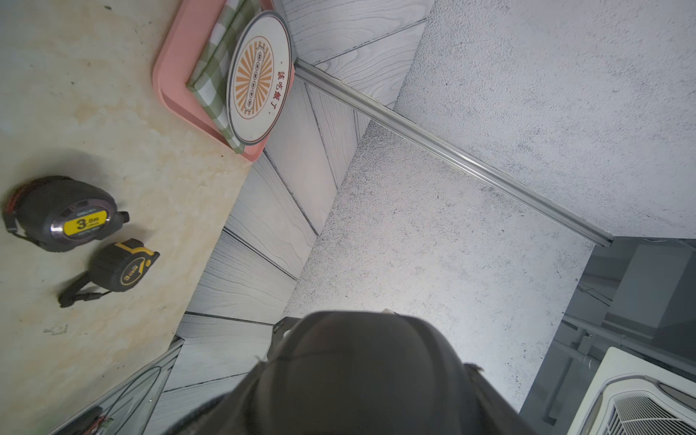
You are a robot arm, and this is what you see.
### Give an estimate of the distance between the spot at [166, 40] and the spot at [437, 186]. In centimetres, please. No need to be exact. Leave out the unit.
59

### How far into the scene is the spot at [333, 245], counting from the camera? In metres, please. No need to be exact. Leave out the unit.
0.66

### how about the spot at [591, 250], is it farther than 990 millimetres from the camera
no

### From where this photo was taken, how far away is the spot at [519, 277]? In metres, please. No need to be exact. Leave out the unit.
0.67

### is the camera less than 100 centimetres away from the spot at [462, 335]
yes

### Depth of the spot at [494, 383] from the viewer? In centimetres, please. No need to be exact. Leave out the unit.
66

